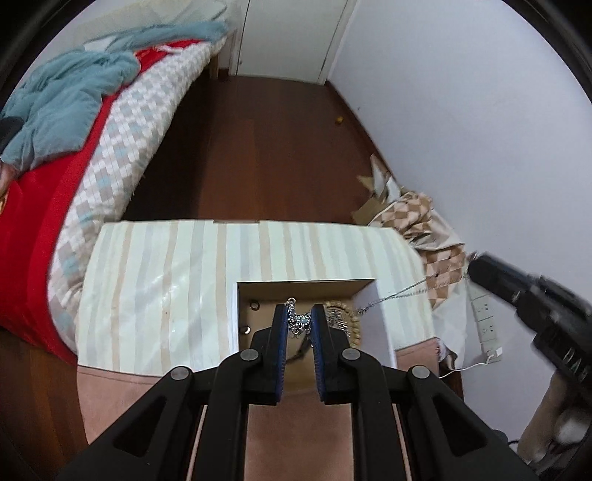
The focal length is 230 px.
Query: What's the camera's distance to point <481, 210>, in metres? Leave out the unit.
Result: 0.636
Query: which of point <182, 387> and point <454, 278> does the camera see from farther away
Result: point <454, 278>
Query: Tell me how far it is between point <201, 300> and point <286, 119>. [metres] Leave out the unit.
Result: 1.393
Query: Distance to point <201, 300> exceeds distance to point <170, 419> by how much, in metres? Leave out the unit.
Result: 0.232
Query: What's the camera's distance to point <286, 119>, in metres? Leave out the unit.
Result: 1.312
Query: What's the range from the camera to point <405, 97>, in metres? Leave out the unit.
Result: 0.920
